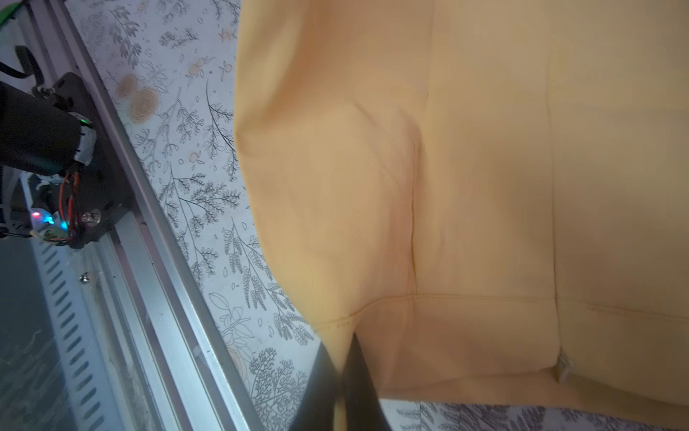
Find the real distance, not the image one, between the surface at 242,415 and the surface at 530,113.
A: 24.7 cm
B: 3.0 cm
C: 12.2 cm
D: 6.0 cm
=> A
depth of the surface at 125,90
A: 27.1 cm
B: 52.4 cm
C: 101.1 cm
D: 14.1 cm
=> A
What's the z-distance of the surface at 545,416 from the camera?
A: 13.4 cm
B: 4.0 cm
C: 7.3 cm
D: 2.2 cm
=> A
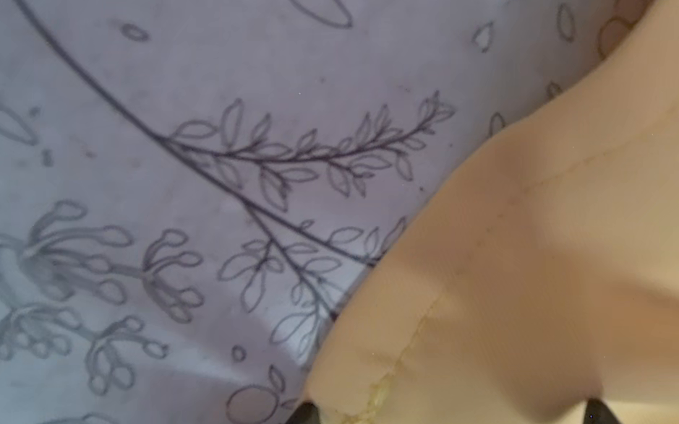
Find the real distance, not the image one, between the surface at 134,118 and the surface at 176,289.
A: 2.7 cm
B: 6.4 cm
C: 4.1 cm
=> A
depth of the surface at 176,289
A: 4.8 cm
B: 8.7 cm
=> B
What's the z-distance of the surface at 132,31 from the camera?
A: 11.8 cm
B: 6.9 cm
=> B
